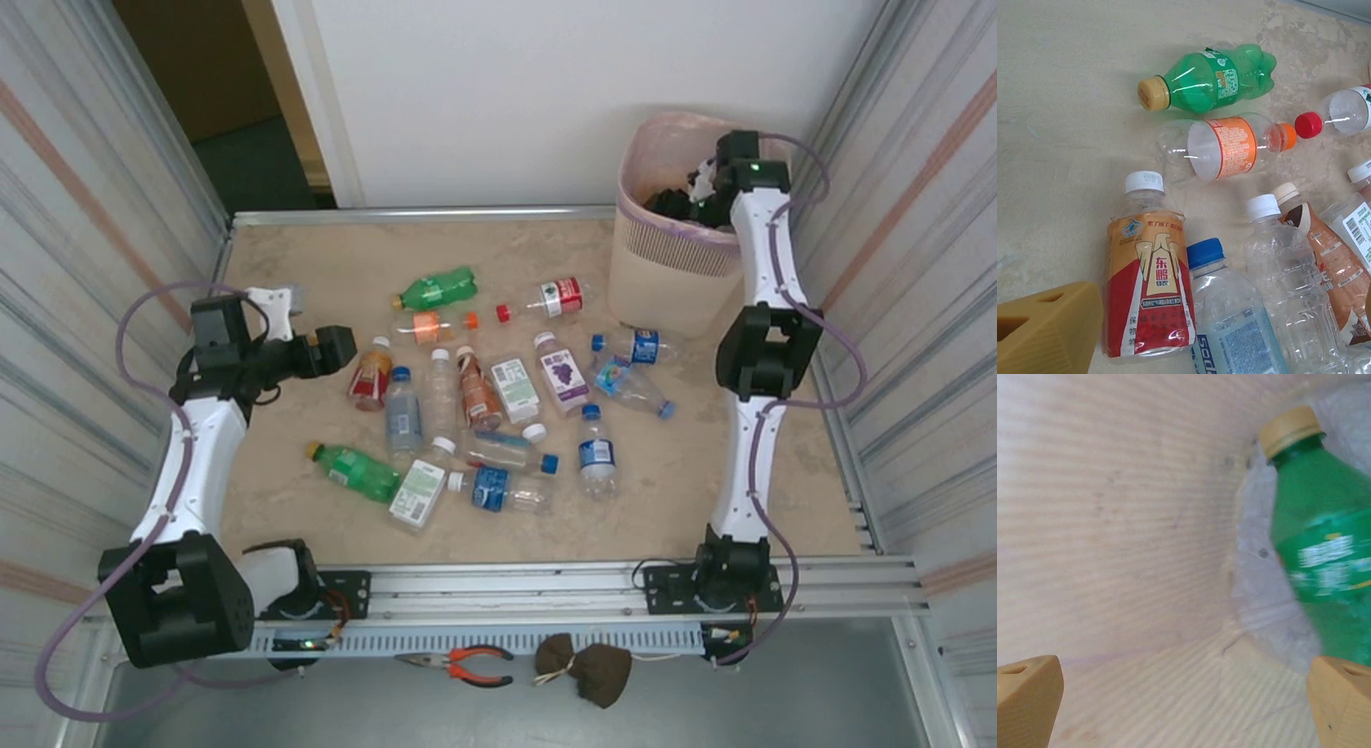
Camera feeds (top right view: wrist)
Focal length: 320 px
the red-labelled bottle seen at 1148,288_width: 5.4 centimetres
